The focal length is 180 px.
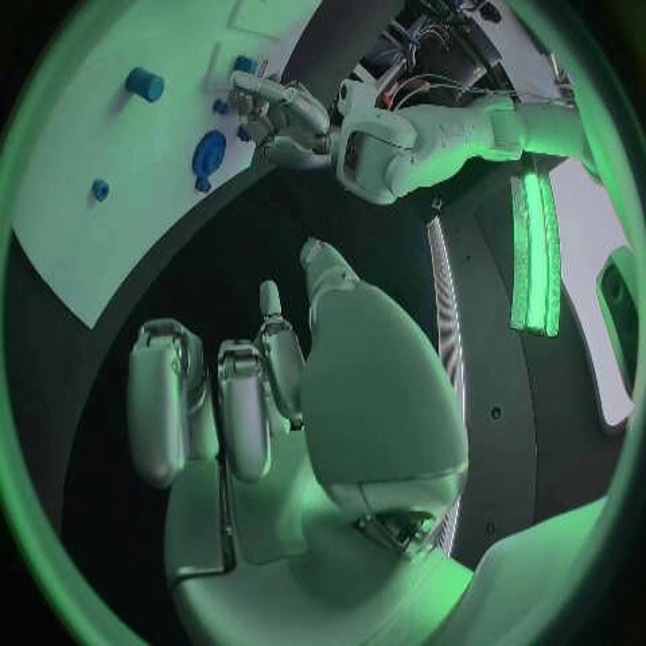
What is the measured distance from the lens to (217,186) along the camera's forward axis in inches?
11.02

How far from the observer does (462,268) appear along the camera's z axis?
1.547 m

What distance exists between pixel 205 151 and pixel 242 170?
205 mm

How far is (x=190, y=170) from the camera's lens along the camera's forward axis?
0.187 m

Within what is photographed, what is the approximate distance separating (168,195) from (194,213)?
11.3 cm

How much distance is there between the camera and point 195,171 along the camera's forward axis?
19.2 centimetres

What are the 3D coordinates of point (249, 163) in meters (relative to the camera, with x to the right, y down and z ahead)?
(-0.155, -0.292, 0.335)

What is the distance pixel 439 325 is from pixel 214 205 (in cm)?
185.0

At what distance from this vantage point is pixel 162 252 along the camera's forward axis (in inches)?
9.37

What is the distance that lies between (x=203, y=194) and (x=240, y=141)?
10.2cm

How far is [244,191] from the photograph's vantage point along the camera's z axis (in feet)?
1.432

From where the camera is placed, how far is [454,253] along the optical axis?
1705 millimetres

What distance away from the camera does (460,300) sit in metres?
1.436

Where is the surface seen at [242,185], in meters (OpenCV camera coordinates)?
(-0.199, -0.296, 0.406)

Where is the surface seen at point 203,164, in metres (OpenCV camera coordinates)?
(-0.165, -0.184, 0.193)

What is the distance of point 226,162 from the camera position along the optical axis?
0.256 metres
